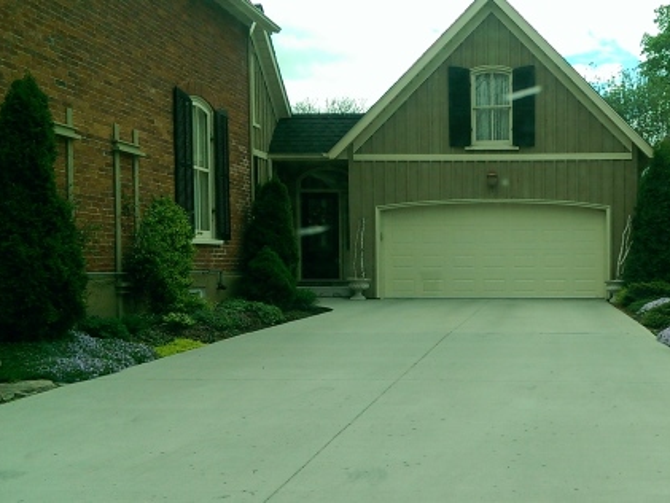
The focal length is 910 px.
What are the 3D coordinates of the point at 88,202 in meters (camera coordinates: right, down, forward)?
(-3.09, -0.61, 11.65)

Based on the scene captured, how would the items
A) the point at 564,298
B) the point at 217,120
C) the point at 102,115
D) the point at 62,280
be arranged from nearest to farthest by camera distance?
the point at 62,280
the point at 102,115
the point at 217,120
the point at 564,298

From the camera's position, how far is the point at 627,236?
18.7 meters

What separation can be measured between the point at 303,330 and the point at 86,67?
14.8 ft

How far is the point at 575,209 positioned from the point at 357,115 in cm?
577

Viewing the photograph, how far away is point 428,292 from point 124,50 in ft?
30.3

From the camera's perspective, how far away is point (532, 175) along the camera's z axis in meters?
19.2

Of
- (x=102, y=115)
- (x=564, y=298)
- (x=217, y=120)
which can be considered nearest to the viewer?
(x=102, y=115)

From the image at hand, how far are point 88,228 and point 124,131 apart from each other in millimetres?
2301

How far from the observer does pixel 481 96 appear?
19529 mm

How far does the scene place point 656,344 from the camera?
10.7m

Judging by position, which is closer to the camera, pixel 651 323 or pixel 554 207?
pixel 651 323

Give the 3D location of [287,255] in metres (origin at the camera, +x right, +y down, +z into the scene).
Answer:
(-0.88, 0.07, 17.04)

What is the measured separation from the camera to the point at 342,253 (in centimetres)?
2147

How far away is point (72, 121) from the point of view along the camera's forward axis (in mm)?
11266

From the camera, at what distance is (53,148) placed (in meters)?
9.49

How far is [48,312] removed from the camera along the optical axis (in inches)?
360

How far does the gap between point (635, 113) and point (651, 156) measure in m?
25.8

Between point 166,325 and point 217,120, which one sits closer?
point 166,325

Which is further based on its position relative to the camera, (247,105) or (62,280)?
(247,105)

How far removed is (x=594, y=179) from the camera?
747 inches

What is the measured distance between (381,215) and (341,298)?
6.70ft

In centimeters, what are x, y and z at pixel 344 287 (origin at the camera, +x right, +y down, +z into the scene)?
(22, 82, 2079)
